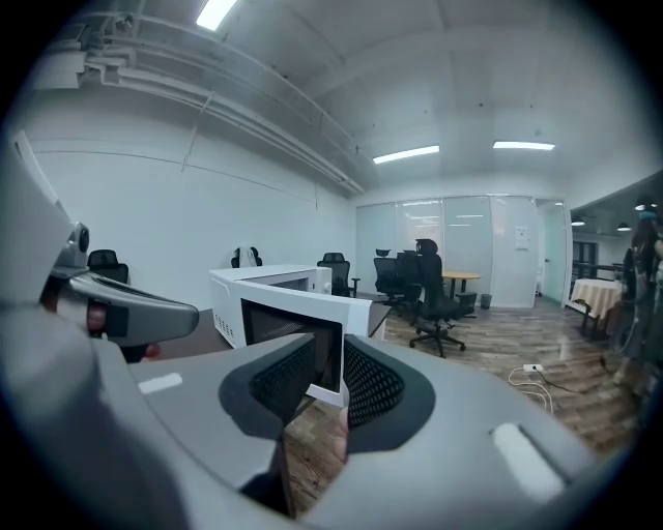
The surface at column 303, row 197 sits 292 cm from the camera.
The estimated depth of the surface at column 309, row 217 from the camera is 307 cm.
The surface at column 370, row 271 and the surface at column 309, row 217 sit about 207 cm from each other.
